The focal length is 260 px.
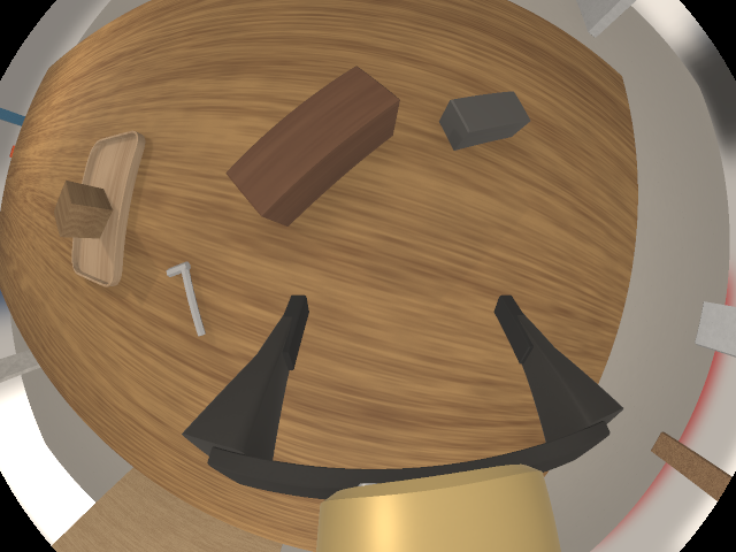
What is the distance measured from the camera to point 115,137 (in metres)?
0.156

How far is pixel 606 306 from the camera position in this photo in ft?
0.581

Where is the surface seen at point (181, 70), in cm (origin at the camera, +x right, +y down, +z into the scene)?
(-20.0, -22.0, 16.2)

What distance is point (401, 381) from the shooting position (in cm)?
18.1

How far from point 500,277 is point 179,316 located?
0.261 m

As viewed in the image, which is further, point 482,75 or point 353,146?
point 482,75

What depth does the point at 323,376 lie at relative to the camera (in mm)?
181

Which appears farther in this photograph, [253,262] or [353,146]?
[253,262]

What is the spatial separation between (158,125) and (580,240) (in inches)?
16.27

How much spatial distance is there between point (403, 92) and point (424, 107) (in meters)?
0.021

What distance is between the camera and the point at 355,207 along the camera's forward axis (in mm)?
173

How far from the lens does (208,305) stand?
0.583 ft

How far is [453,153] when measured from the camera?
170 mm

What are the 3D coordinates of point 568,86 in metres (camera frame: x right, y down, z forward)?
(0.212, -0.200, 0.162)

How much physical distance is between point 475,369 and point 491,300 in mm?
55

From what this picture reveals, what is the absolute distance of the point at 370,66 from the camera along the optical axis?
0.540ft

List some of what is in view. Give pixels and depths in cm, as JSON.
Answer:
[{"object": "block", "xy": [482, 119], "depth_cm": 13.5}, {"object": "hex key", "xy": [190, 293], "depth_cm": 17.1}, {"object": "tray", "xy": [112, 181], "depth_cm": 16.7}]
